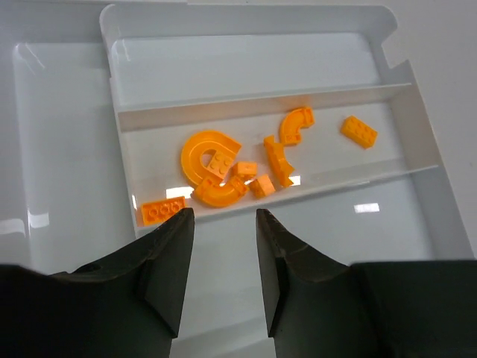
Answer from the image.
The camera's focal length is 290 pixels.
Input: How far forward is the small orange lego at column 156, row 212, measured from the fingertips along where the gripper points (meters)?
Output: About 0.031 m
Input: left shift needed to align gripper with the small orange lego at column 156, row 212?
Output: Yes
